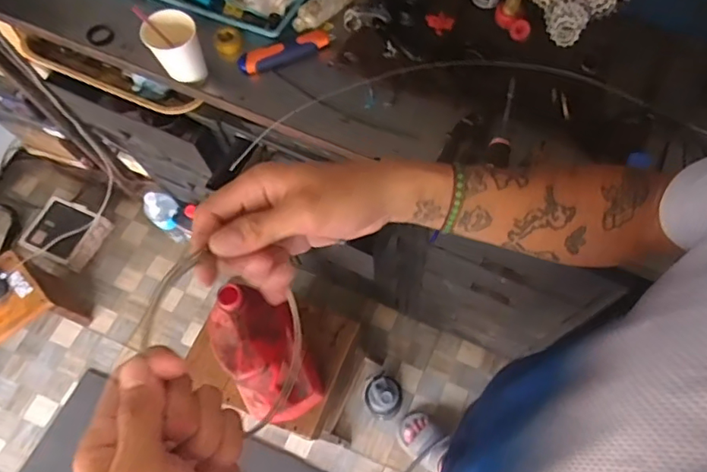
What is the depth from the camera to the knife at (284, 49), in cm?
81.3
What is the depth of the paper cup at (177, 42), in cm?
75.5
